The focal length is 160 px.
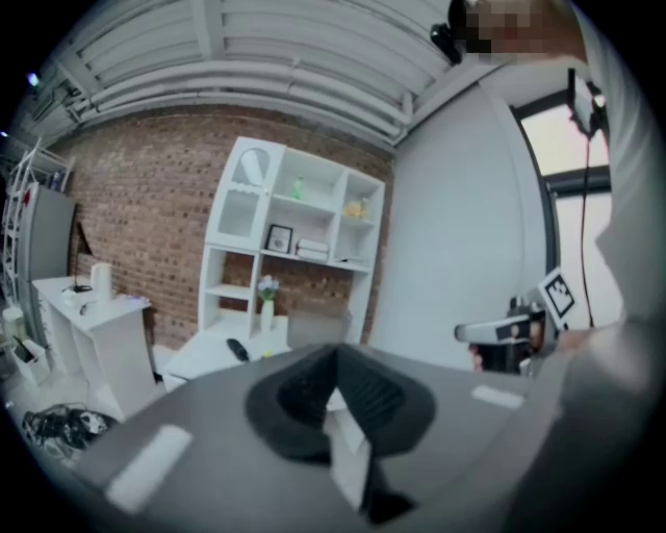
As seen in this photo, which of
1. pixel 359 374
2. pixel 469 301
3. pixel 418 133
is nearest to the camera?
pixel 359 374

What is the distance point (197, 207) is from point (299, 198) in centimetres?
79.7

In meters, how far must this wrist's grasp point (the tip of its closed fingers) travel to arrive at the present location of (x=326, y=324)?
0.729

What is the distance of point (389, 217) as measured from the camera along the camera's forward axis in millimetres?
1425

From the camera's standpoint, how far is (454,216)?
812 millimetres

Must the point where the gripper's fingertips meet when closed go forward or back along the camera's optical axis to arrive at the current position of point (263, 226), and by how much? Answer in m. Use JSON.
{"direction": "forward", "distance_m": 0.671}

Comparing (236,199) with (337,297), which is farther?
(337,297)

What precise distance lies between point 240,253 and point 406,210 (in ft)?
4.471

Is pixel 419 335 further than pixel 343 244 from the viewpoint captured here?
No

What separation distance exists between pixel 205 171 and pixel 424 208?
1709 millimetres

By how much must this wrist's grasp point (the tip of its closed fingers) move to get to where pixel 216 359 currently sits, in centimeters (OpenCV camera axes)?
(-52.6, 35.8, 42.3)

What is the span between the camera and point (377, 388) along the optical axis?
0.212 ft

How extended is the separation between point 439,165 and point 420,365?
1.396 metres

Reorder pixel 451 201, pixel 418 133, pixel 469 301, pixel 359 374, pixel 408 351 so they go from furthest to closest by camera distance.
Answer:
pixel 418 133, pixel 408 351, pixel 451 201, pixel 469 301, pixel 359 374

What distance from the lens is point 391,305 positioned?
123.4cm

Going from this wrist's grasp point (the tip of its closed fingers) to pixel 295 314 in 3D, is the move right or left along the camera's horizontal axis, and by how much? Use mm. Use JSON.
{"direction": "left", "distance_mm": 217}

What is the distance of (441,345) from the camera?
2.466 feet

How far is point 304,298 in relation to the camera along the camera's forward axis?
1.182 m

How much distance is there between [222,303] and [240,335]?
0.359 m

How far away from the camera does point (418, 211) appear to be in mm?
1105

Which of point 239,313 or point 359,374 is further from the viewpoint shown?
point 239,313

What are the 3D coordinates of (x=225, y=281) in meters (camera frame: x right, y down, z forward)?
(-0.787, 0.109, 0.991)

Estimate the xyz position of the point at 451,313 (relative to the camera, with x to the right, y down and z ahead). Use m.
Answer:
(0.658, 0.269, 0.748)

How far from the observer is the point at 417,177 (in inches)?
44.80

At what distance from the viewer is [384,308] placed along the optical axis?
4.298 ft

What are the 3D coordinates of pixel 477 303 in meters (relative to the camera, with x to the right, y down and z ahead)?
(0.718, 0.187, 0.620)

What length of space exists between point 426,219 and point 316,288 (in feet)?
3.221
